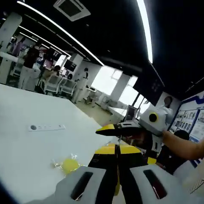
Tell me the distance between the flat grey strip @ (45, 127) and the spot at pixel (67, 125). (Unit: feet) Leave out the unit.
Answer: 0.7
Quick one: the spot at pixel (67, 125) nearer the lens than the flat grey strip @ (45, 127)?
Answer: No.
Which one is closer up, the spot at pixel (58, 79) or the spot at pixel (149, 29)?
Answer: spot at pixel (149, 29)
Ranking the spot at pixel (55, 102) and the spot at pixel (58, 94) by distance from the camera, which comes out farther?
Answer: spot at pixel (58, 94)
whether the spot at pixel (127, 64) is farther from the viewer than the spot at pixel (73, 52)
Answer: No.
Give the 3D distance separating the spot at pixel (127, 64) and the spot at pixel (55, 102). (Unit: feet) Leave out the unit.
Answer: 13.4
